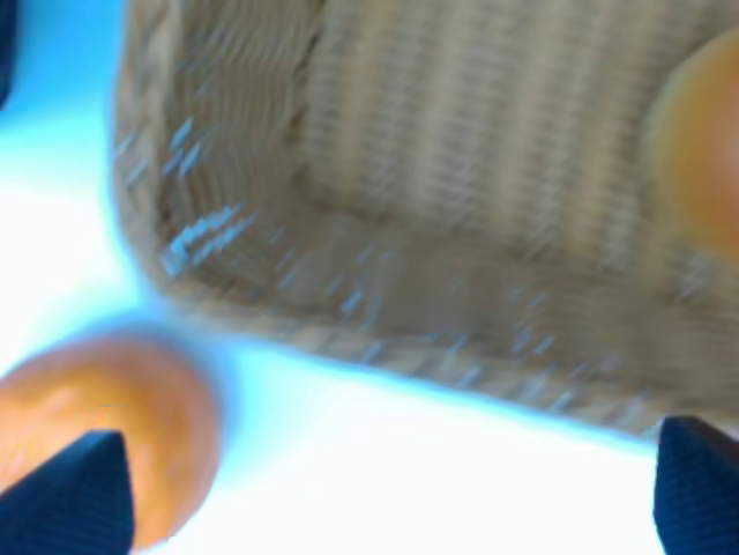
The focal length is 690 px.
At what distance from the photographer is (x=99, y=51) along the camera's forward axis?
230 mm

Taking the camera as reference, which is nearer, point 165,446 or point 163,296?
point 163,296

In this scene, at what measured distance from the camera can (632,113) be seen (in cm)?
21.8

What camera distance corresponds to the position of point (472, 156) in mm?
222

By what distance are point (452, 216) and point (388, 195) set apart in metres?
0.022

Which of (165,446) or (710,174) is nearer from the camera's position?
(710,174)

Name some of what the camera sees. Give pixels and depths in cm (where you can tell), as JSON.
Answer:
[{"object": "orange", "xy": [110, 422]}, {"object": "tan basket", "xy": [462, 208], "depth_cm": 22.5}]

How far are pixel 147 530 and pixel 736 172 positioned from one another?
0.627ft

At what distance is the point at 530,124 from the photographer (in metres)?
0.219

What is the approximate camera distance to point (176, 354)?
0.244 meters

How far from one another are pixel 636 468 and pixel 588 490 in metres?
0.019

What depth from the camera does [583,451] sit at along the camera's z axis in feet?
0.811

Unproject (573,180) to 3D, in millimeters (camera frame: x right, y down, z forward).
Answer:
(65, -32, 222)

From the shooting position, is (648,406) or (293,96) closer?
(648,406)

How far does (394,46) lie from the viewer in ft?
0.717

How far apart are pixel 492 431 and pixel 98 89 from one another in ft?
0.582

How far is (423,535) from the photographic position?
0.255 meters

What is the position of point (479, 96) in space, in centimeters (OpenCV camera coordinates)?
(3.5, -5.8, 21.9)
